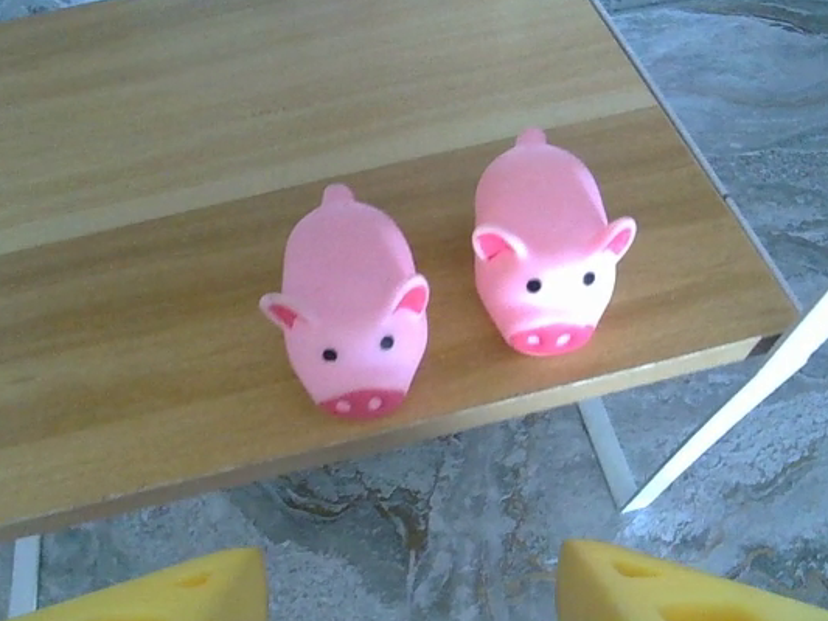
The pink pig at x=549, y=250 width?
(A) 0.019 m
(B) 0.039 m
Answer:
B
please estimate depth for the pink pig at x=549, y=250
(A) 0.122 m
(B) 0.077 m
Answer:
A
